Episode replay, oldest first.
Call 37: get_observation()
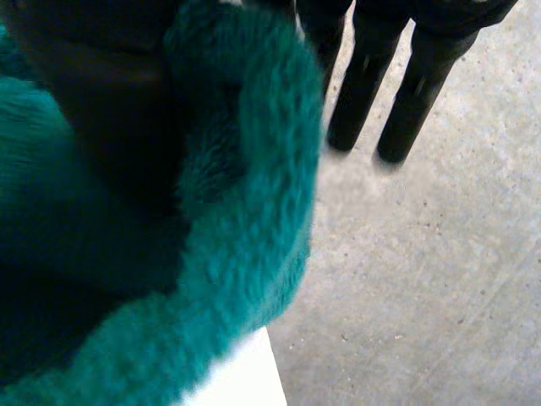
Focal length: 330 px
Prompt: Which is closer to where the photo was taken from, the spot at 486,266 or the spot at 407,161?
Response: spot at 407,161

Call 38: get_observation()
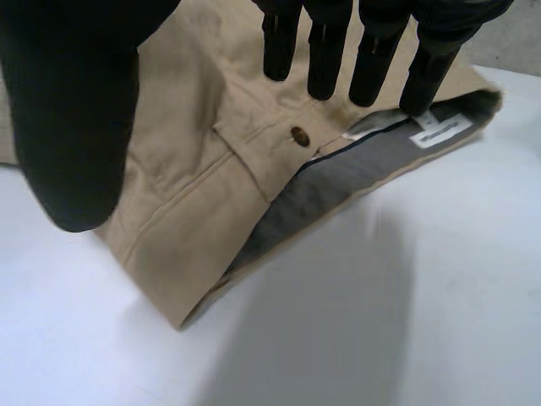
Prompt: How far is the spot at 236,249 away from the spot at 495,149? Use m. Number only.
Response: 0.275

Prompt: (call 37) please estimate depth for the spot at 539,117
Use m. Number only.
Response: 0.547

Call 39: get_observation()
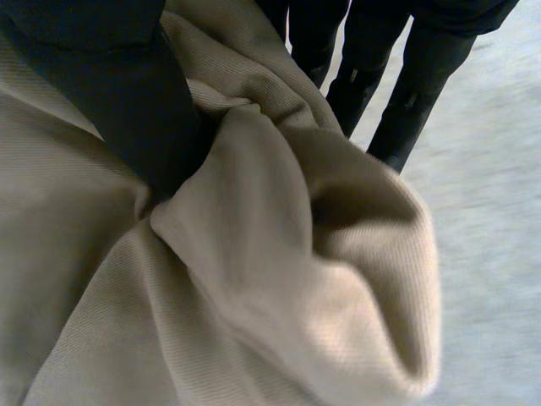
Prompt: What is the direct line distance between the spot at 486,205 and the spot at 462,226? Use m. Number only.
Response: 0.047

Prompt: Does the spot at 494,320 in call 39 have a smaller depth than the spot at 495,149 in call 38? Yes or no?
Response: no

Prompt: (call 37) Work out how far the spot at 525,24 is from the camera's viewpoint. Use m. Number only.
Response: 0.496

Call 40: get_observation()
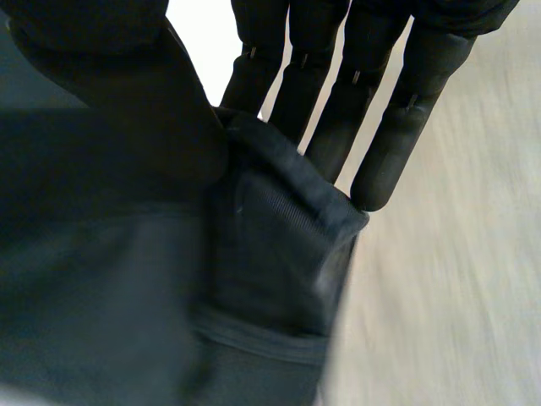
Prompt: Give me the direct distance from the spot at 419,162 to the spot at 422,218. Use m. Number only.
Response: 0.097

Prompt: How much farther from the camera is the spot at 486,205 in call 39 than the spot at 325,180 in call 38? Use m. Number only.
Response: 0.259

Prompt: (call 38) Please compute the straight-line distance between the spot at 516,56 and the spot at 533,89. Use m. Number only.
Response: 0.119

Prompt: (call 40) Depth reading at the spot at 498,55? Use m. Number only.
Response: 0.543

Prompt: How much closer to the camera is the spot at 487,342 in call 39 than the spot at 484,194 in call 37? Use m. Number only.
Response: 0.095

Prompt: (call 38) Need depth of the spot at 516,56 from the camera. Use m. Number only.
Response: 0.580

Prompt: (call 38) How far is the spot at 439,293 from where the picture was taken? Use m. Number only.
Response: 0.171

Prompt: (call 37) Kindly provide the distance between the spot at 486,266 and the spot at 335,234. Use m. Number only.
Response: 0.319

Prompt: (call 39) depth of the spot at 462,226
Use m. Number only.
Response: 0.503

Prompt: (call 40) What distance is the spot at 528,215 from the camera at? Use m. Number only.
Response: 0.513

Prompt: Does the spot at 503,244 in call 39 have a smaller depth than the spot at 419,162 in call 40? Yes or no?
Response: yes

